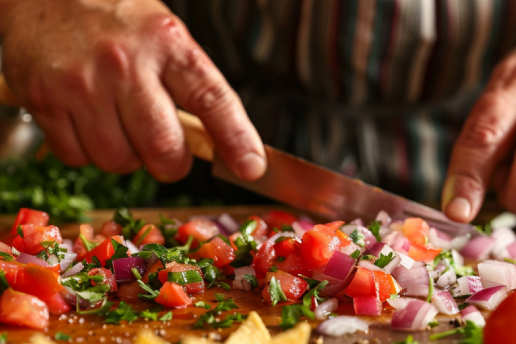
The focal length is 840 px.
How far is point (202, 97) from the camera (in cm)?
43.7
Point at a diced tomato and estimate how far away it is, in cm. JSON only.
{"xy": [21, 310], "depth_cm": 35.5}
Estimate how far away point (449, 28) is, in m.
0.54
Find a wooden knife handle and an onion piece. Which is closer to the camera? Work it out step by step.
Wooden knife handle: at (185, 118), depth ≈ 45.9 cm
Onion piece: at (341, 325), depth ≈ 36.2 cm
Depths: 36.2 < 45.9
Answer: onion piece
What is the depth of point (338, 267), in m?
0.38
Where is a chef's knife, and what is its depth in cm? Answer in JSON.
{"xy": [299, 181], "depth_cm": 47.2}
